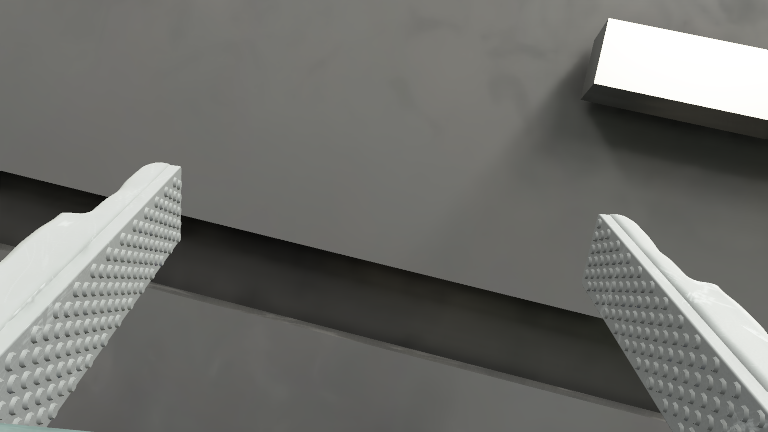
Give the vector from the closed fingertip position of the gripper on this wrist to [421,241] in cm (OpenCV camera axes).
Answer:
(1.7, 0.9, 12.9)

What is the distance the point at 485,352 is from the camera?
0.355 m

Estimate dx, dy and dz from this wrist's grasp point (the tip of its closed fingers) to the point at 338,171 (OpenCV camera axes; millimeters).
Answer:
(-24, -26, 135)

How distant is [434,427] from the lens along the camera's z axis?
1.084 ft

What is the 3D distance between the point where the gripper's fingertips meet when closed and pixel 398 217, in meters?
0.131

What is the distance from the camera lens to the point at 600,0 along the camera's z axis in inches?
13.31

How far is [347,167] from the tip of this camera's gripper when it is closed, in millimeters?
139

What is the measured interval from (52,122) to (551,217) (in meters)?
0.262

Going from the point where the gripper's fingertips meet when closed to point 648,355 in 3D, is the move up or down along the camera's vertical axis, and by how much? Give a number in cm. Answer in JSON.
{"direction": "down", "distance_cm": 3.0}

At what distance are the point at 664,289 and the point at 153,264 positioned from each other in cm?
12.9

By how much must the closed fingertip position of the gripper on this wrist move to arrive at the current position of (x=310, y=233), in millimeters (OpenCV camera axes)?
(-38, 6, 134)

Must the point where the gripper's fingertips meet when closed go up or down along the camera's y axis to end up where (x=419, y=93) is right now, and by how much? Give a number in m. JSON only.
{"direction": "up", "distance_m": 0.065}

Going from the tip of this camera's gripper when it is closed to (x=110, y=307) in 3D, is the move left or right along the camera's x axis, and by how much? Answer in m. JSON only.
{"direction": "left", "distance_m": 0.062}

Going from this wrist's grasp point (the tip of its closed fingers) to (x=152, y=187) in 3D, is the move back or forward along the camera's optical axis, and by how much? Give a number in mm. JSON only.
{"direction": "back", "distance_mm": 27}

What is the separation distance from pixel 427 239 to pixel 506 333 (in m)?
0.067

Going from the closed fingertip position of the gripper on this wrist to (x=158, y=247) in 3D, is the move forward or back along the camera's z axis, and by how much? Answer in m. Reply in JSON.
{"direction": "back", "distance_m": 0.025}

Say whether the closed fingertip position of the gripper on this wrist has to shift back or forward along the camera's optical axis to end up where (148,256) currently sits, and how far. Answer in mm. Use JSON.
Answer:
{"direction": "back", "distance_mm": 33}

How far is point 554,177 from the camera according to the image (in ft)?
1.095

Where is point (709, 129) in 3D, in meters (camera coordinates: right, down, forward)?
(0.157, -0.042, 0.329)

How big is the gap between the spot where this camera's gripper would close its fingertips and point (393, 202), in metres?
0.132
